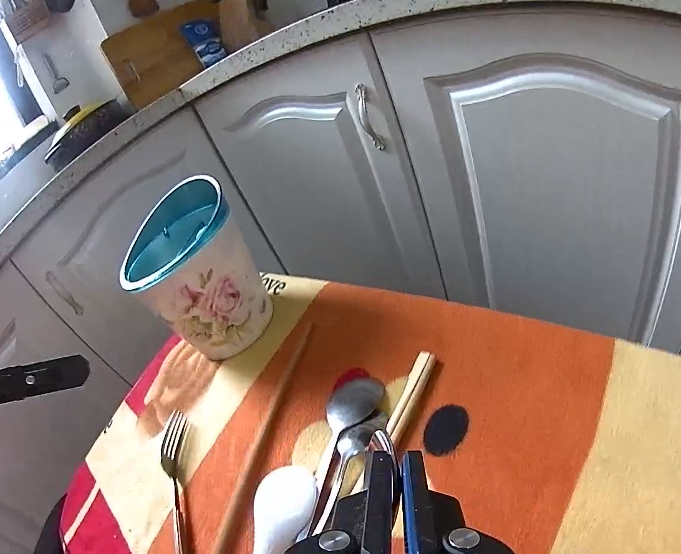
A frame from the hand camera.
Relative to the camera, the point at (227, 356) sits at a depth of 35.4cm.
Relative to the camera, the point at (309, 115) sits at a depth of 59.3cm.
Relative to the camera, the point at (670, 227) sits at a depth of 34.6cm.
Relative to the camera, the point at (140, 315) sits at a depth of 71.0cm.
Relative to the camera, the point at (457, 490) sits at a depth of 18.4cm.
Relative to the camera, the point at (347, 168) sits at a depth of 63.3cm.
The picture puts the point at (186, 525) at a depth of 22.7cm.
